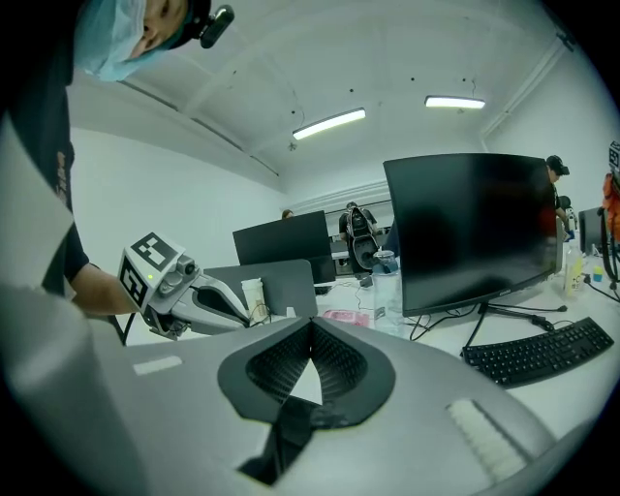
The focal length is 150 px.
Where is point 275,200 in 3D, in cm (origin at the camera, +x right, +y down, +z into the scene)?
(-93.1, -116.9, 355.2)

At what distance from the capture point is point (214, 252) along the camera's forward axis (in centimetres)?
190.4

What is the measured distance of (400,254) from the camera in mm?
292

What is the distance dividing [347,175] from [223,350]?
3.693 meters

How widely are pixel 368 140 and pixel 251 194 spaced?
2951mm

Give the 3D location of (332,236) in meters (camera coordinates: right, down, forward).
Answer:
(0.501, -0.228, 3.555)

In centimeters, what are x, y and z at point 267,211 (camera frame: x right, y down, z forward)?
(-101.1, -78.4, 319.7)

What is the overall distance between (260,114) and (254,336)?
327.4 centimetres

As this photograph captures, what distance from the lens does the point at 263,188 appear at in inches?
126.07

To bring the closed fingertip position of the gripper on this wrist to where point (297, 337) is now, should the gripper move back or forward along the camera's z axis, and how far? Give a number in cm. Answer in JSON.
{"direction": "back", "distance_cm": 2.3}

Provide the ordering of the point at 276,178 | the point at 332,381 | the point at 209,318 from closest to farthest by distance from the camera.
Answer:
1. the point at 332,381
2. the point at 209,318
3. the point at 276,178

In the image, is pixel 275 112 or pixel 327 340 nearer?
pixel 327 340

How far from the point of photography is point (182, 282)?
165 millimetres

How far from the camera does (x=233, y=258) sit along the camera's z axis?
2.211 m

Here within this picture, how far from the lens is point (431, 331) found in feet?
1.072

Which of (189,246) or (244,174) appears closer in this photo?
(189,246)

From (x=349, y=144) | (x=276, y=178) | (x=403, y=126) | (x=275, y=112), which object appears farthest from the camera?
(x=276, y=178)

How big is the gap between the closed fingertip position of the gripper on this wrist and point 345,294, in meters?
0.758

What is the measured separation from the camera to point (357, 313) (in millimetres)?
507

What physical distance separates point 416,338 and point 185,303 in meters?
0.524

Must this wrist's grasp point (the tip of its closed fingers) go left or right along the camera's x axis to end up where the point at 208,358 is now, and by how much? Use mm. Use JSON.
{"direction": "left", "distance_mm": 34}

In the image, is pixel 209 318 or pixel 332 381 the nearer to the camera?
pixel 332 381

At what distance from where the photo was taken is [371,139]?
2.864m

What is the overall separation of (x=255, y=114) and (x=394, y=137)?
9.781ft

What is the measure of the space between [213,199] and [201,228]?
1.795 feet

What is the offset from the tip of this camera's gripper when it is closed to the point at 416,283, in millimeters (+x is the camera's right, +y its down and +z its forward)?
(241, 31, 179)

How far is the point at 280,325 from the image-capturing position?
0.289 ft
